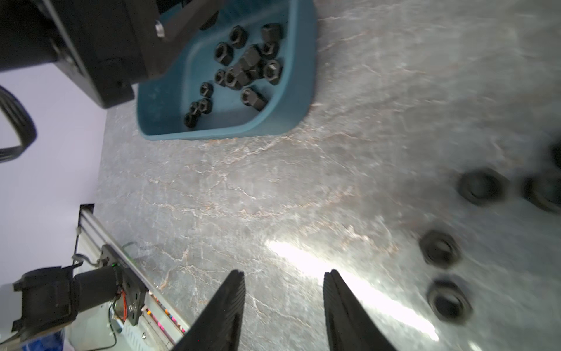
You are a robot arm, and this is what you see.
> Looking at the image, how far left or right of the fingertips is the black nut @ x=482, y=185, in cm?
right: 12.4 centimeters
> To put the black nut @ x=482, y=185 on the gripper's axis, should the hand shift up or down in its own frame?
up
